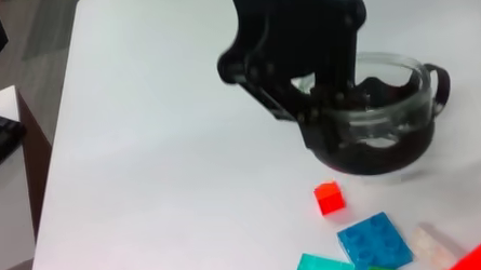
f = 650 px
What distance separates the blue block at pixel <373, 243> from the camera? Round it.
37 centimeters
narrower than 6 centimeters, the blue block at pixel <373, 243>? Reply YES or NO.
YES
